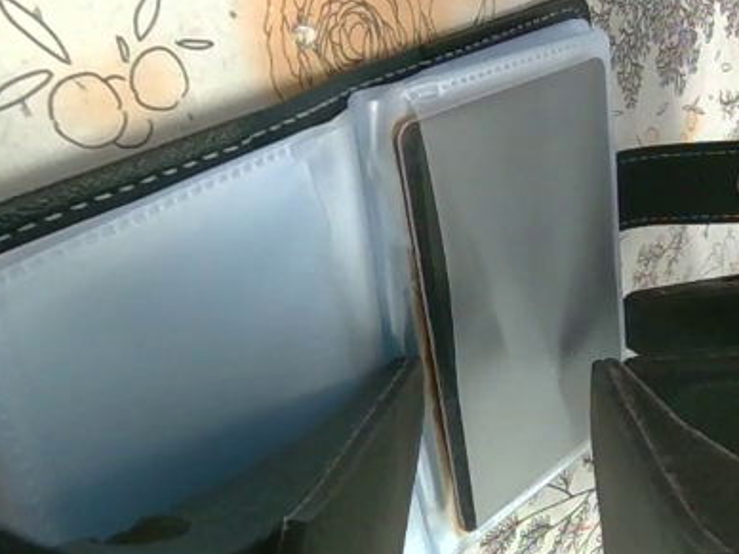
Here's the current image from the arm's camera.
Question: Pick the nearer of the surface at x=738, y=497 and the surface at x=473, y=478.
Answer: In this photo, of the surface at x=738, y=497 and the surface at x=473, y=478, the one closer to the camera is the surface at x=738, y=497.

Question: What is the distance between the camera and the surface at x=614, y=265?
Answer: Relative to the camera, the surface at x=614, y=265 sits at a depth of 6.9 in.

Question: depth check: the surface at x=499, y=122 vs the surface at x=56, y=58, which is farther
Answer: Of the surface at x=499, y=122 and the surface at x=56, y=58, the one sitting further away is the surface at x=499, y=122.

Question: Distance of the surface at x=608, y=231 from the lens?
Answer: The depth of the surface at x=608, y=231 is 6.8 in.

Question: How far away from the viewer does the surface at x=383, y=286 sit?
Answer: The camera sees the surface at x=383, y=286 at a depth of 5.4 in.

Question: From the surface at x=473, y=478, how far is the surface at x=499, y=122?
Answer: The direct distance between the surface at x=473, y=478 and the surface at x=499, y=122 works out to 2.8 in.

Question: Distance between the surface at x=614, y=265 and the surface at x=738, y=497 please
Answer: The surface at x=738, y=497 lies at a distance from the surface at x=614, y=265 of about 4.1 in.

